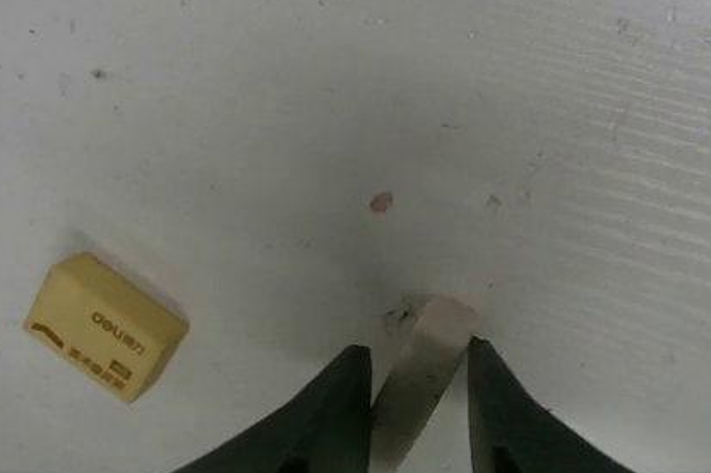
**Question:** open gripper how much for the block (cm)? Just the number.
**Answer:** 2.3

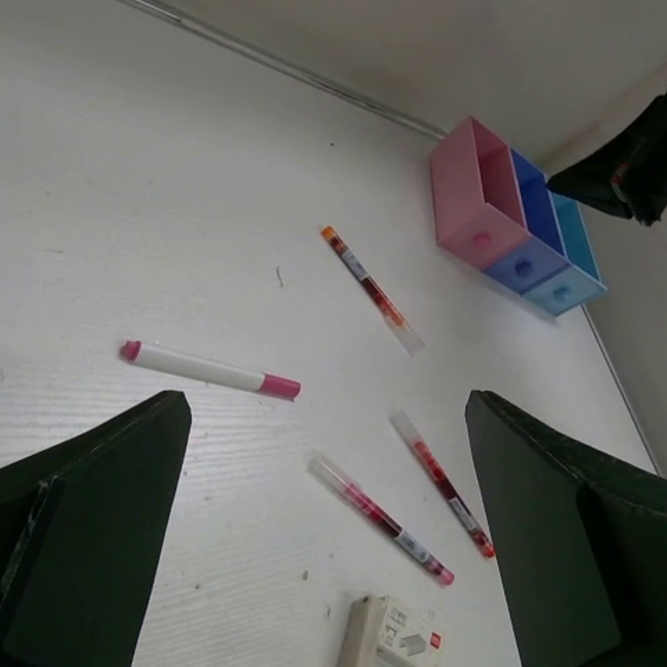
**Question:** open gripper how much for the pink bin (cm)? Just the number.
**Answer:** 10.4

